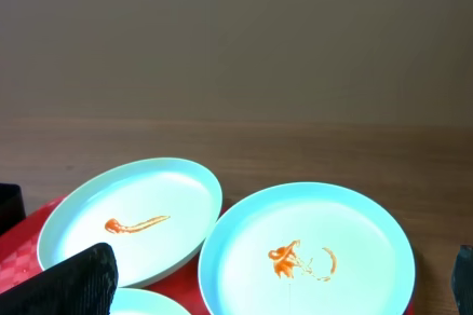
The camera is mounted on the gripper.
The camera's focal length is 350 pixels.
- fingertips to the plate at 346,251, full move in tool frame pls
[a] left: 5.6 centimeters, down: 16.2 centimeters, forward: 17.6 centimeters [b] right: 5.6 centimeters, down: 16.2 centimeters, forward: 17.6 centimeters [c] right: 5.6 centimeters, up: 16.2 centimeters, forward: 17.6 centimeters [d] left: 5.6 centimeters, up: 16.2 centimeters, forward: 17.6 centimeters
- b
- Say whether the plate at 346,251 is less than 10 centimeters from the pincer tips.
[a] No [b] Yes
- a
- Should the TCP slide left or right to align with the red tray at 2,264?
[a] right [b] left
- b
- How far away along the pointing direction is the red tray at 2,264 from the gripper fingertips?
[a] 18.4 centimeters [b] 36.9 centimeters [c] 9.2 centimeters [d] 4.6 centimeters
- a
